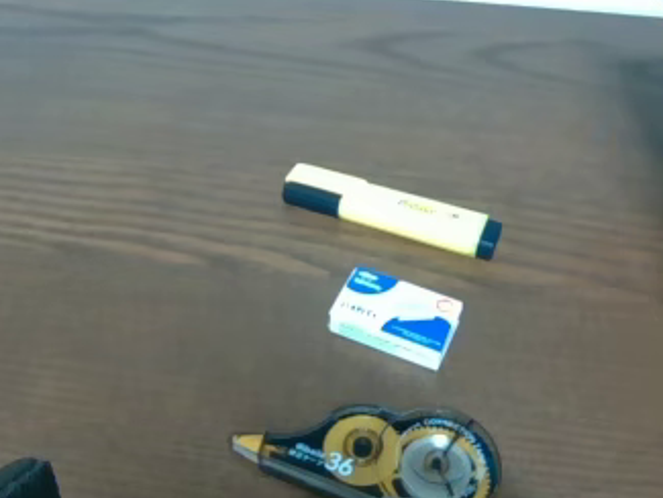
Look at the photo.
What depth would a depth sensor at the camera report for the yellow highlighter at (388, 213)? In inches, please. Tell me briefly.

Close to 13.5 in.

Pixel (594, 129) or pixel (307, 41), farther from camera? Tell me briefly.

Looks like pixel (307, 41).

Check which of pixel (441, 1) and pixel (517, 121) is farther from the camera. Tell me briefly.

Looks like pixel (441, 1).

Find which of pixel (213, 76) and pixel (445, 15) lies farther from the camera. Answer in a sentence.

Pixel (445, 15) is deeper.

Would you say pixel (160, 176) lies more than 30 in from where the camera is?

no

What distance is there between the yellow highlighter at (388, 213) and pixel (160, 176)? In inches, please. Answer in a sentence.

I'd say 5.3 in.

